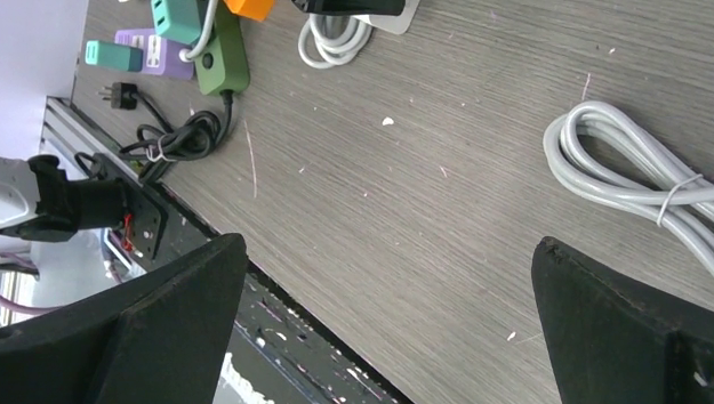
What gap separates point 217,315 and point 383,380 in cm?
30.8

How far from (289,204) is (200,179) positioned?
0.149 m

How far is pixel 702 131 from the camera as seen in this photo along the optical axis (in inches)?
9.87

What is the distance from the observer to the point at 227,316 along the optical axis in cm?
14.1

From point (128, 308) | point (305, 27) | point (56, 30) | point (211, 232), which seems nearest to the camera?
point (128, 308)

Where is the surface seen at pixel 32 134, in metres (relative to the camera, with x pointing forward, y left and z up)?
(0.857, 0.538, 0.114)

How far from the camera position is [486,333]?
1.128 feet

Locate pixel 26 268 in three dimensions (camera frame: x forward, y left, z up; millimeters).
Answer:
(907, 574, -116)

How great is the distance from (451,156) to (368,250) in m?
0.110

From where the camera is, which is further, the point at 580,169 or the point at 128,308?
the point at 580,169

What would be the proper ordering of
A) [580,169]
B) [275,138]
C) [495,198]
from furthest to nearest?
[275,138] > [495,198] > [580,169]

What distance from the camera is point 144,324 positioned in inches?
3.79

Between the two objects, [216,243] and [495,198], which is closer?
[216,243]

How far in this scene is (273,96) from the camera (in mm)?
478

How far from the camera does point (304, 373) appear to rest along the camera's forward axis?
47.0cm

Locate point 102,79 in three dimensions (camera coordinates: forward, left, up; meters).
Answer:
(0.719, 0.359, 0.174)

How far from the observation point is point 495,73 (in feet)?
1.078

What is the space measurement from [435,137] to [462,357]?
16.2cm

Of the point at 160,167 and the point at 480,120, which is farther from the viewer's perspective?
the point at 160,167

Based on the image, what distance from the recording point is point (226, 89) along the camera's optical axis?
0.496 meters

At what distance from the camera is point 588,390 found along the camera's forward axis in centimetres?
10.3

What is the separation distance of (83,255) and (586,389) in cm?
81.5

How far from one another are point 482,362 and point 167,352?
285 millimetres
